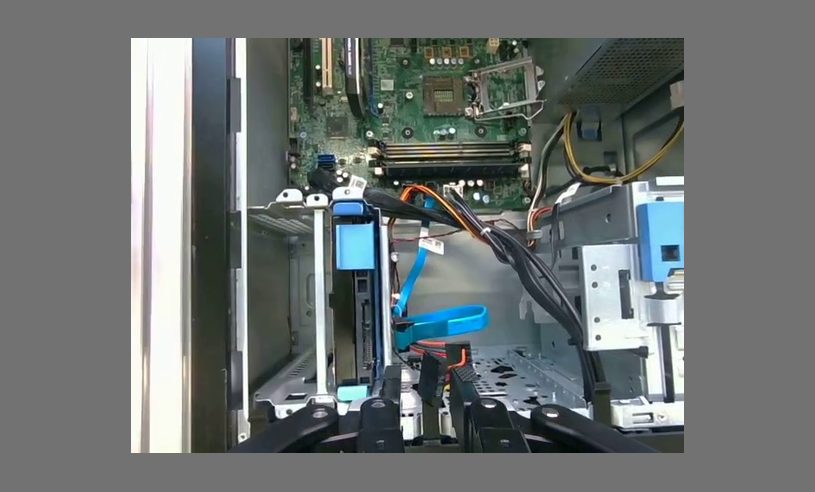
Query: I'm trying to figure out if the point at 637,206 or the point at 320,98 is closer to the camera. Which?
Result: the point at 637,206
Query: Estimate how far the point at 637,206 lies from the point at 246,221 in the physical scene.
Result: 22.6 cm
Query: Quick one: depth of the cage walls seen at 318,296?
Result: 20.0 cm
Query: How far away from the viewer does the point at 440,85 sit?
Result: 35.0 cm
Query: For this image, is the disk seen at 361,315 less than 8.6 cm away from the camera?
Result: no
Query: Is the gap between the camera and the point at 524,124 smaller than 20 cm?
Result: no
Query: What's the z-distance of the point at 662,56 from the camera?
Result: 25.4 cm
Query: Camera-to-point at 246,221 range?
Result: 18.9 cm
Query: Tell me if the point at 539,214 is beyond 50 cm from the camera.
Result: no
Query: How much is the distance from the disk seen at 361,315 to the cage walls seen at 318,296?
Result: 2.8 cm
